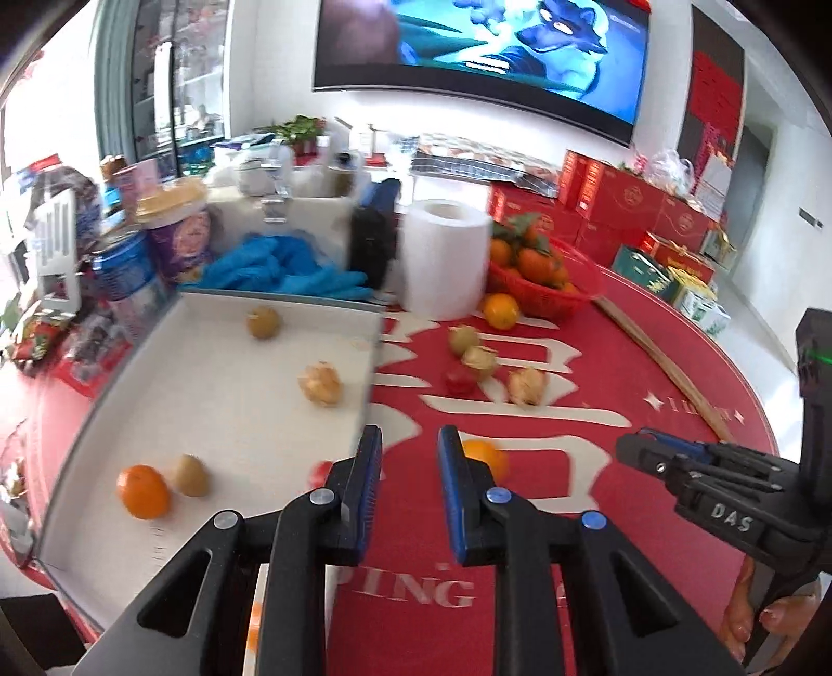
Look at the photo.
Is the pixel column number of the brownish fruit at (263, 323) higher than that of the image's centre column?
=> No
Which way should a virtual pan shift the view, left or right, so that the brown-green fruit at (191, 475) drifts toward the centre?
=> Left
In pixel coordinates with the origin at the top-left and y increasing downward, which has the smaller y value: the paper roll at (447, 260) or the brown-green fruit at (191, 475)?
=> The paper roll
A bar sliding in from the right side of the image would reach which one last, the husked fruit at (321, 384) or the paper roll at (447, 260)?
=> The husked fruit
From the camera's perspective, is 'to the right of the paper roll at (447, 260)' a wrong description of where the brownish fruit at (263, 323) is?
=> Yes
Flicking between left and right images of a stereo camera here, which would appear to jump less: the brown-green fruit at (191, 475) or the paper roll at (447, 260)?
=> The paper roll
